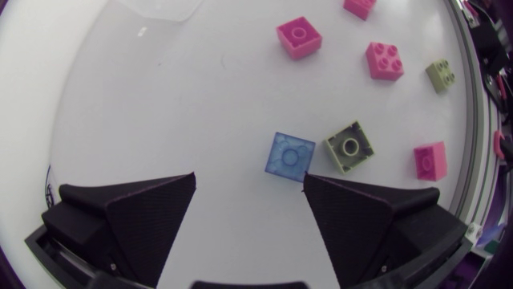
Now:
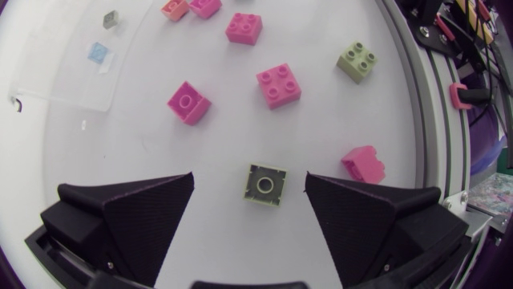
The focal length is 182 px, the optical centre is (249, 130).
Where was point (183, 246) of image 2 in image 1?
[224, 188]
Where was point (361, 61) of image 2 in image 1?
[446, 75]
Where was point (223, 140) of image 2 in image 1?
[321, 85]
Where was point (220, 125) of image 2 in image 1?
[322, 71]
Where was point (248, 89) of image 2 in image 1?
[355, 52]
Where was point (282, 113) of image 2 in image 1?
[380, 85]
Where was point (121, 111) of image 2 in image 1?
[202, 25]
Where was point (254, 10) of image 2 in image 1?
out of view
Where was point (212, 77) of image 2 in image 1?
[323, 28]
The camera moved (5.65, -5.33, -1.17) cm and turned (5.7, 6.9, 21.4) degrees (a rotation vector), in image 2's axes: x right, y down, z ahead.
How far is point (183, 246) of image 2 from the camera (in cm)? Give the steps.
Same point in image 1: (224, 188)
Lens distortion: too large to triangulate
Depth ≈ 16.7 cm
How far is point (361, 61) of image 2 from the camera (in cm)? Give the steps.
Same point in image 1: (446, 75)
Lens distortion: too large to triangulate
Depth ≈ 13.9 cm
